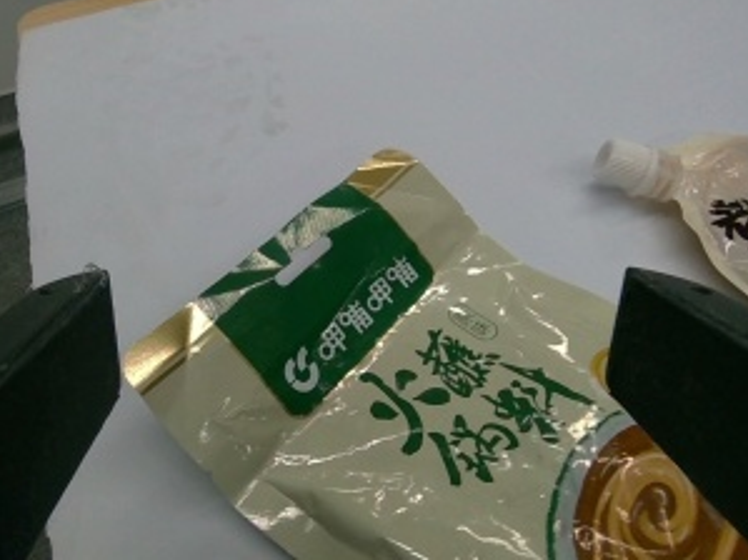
How far into the scene is the white cap at (629, 166), counting from the camera? Use cm. No need to be exact. Digits only. 20
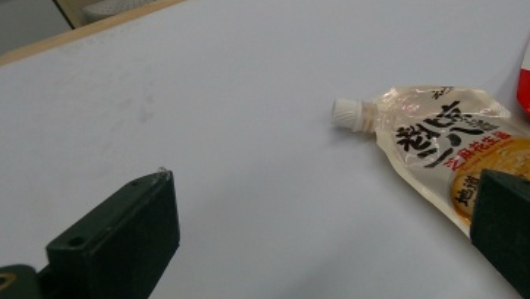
How far into the scene is the white cap at (347, 115), counting from the camera? Use cm. No need to be exact. Digits only. 20
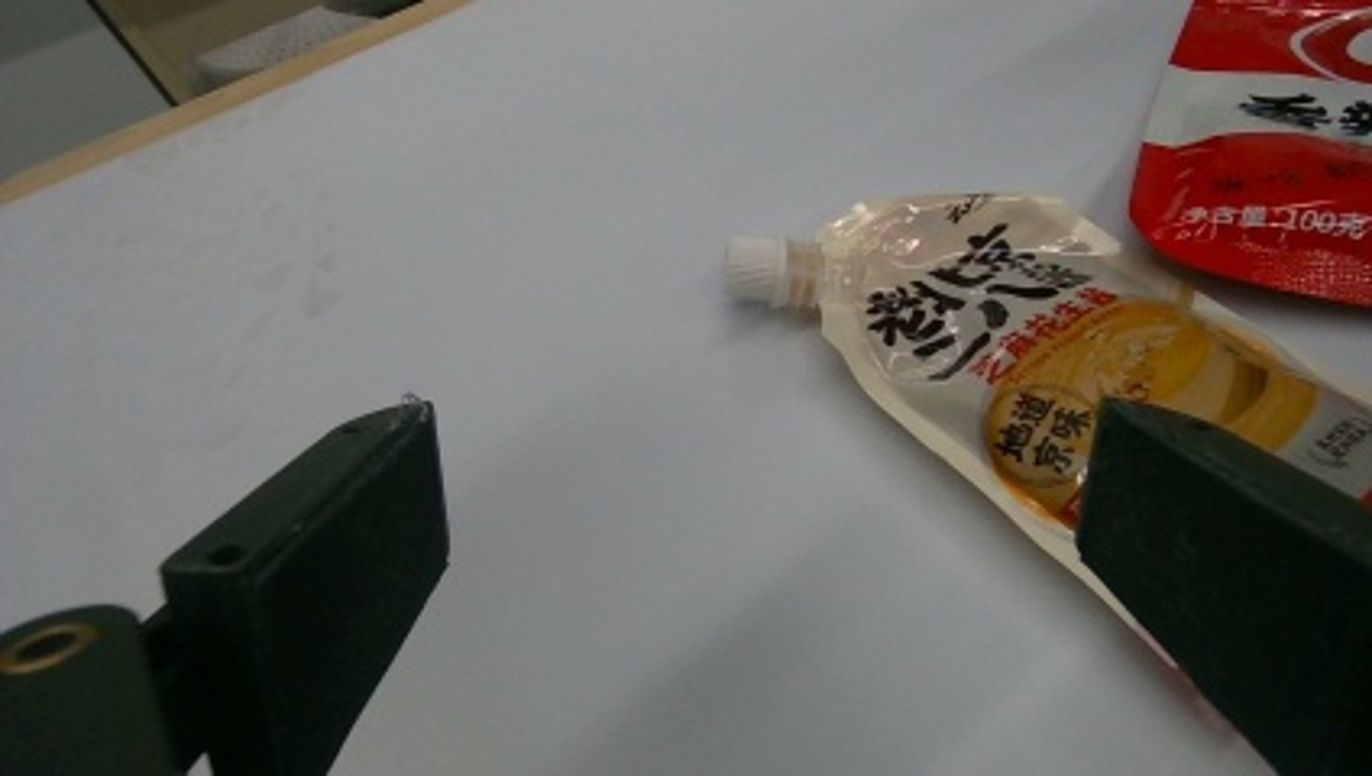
How far into the scene is the white cap at (755, 257), counting from the camera? Use cm. No need to be exact. Digits only. 20
